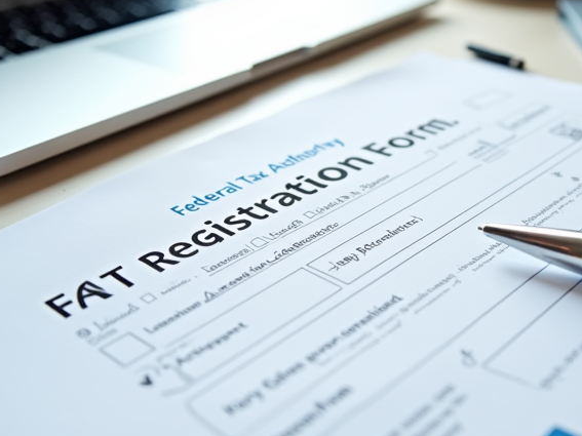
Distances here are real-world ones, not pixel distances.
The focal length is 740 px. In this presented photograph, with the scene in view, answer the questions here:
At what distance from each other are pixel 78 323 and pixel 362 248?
118 millimetres

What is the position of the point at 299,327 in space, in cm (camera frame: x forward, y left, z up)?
(28, 0, -4)

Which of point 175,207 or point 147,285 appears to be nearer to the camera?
point 147,285

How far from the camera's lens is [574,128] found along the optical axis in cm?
42

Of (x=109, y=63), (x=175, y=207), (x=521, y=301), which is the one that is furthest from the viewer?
(x=109, y=63)

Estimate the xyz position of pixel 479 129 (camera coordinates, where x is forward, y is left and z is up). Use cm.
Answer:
(42, -11, 5)

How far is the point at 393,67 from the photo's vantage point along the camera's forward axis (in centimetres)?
52

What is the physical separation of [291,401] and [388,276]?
77 millimetres

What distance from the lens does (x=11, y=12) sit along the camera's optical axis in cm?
60

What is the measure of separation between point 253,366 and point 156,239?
0.32 feet

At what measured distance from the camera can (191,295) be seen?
30 cm

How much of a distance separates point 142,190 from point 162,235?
5cm

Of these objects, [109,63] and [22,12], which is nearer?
[109,63]

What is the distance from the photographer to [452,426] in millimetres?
233

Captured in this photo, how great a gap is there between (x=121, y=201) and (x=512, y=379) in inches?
8.1

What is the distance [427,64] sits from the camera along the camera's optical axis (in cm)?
52

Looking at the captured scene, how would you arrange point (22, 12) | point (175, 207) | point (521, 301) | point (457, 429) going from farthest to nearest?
point (22, 12)
point (175, 207)
point (521, 301)
point (457, 429)

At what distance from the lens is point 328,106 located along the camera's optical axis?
18.3 inches

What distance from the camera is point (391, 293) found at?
29 cm

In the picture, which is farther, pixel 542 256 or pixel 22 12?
pixel 22 12

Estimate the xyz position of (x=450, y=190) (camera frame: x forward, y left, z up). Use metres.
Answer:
(0.36, -0.08, 0.01)

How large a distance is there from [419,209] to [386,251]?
41 millimetres

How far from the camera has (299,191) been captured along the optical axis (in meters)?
0.37
